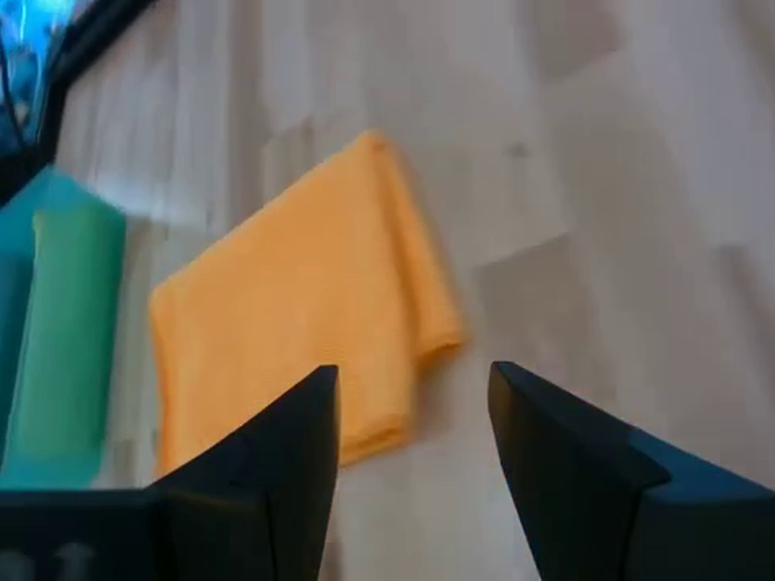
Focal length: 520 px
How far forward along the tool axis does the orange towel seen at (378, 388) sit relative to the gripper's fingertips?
The orange towel seen at (378, 388): 10.4 cm.
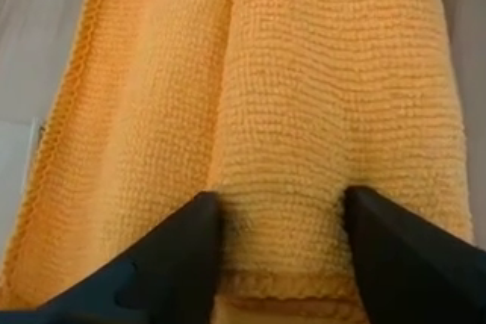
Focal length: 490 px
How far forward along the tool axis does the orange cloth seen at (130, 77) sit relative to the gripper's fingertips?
The orange cloth seen at (130, 77): 2.4 cm.
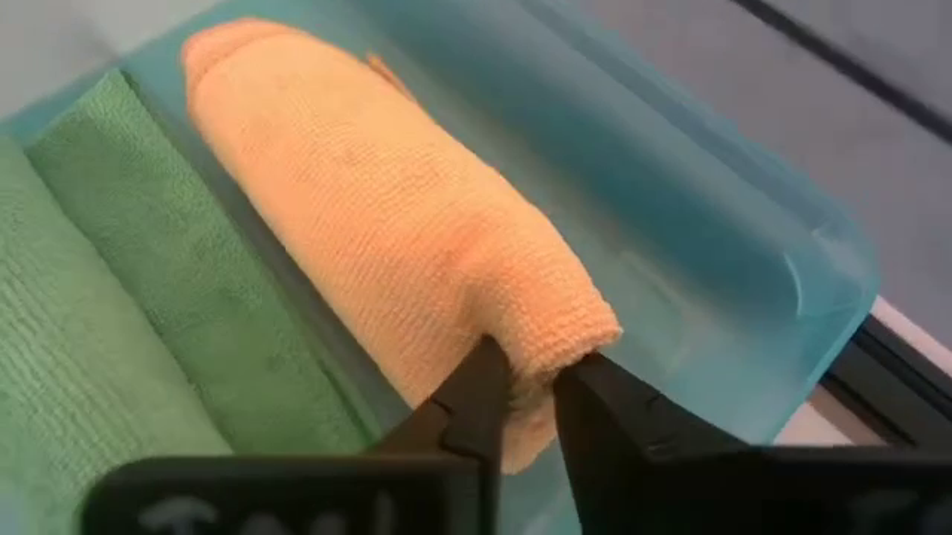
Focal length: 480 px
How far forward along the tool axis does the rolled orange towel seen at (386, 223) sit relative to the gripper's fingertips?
The rolled orange towel seen at (386, 223): 2.2 cm.
